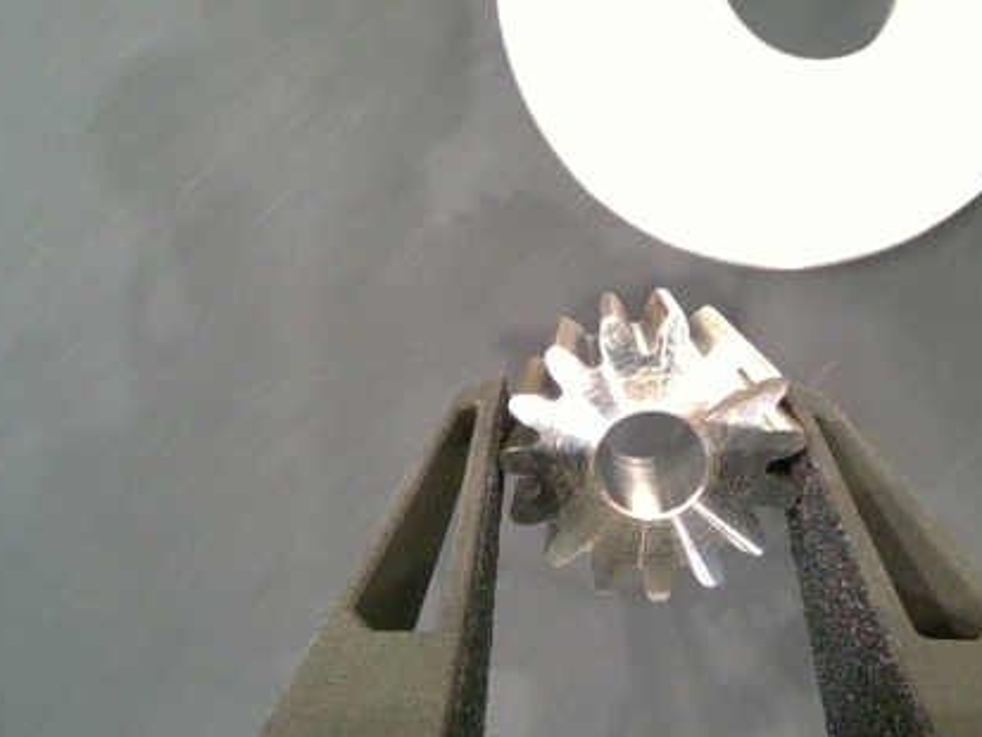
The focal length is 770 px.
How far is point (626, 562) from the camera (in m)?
0.116
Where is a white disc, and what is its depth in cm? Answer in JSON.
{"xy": [778, 158], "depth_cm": 18.3}
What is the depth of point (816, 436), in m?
0.103
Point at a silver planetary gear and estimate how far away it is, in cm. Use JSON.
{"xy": [662, 372], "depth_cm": 10.6}
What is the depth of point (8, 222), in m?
0.189
